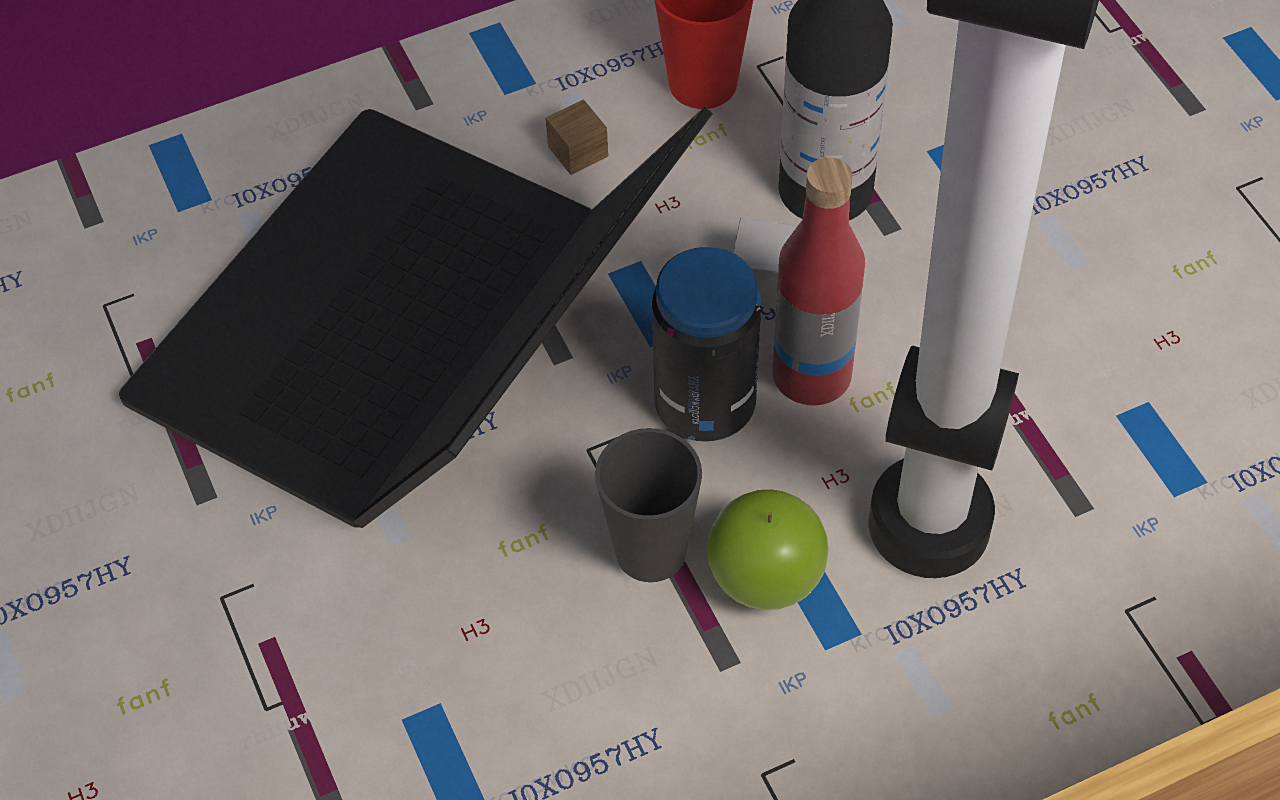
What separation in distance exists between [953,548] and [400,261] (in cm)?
48.7

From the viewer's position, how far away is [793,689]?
1.414 m

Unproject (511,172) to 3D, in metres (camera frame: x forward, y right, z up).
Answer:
(1.658, -0.103, 0.182)

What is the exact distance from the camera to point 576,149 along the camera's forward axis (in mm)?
1648

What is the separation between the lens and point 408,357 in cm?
155.7

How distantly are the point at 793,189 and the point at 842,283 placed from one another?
0.213m

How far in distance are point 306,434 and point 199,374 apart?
101 millimetres

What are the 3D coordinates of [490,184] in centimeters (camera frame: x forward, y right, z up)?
(165.0, -11.9, 17.2)

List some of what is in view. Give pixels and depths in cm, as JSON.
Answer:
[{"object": "jar", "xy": [706, 343], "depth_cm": 141.8}, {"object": "laptop", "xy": [381, 314], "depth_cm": 158.0}]

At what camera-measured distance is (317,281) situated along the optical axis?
160.0 centimetres

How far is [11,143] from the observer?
2.699m

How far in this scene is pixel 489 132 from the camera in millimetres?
1696

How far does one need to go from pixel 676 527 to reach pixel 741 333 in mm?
142

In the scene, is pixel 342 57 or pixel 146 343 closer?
pixel 146 343

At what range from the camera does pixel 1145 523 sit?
148.1 cm

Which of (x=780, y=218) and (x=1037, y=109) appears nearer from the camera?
(x=1037, y=109)

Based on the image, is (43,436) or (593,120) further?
(593,120)

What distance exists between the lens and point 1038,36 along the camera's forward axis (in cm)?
92.2
